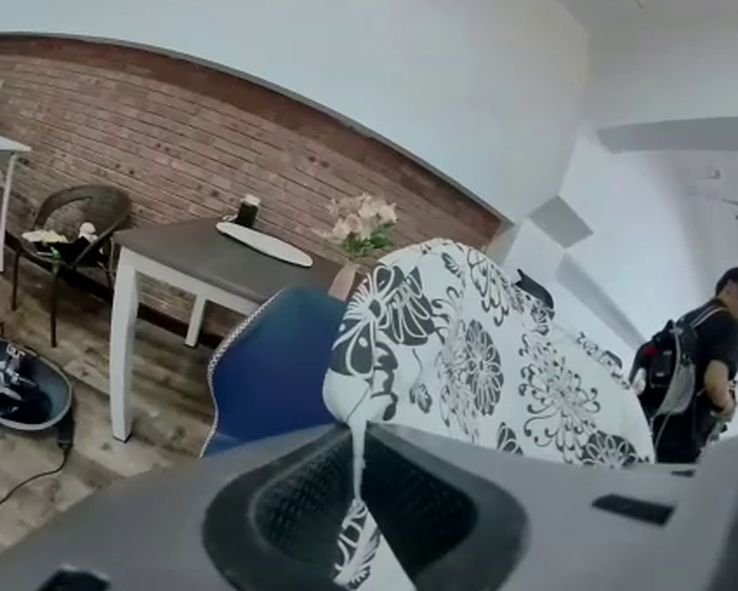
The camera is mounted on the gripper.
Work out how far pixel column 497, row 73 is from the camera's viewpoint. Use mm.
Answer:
1034 millimeters
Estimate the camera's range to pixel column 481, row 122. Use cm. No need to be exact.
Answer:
109 centimeters
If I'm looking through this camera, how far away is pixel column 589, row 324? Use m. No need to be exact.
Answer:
1.75 meters
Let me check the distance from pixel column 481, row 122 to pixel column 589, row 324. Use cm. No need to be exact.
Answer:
173 centimeters
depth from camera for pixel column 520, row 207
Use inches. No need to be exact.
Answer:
50 inches
